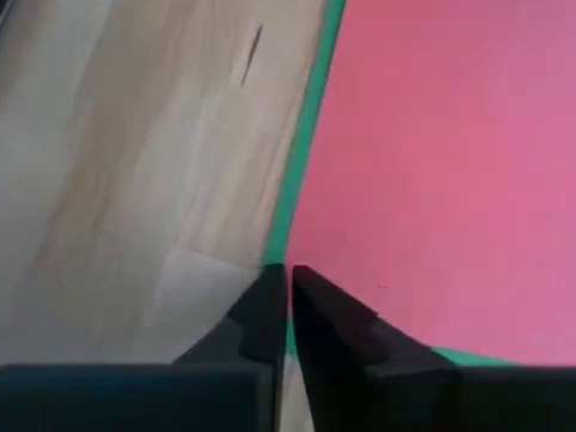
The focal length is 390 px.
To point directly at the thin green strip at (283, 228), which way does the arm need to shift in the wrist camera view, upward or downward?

Up

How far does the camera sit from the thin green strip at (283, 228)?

4.3 in

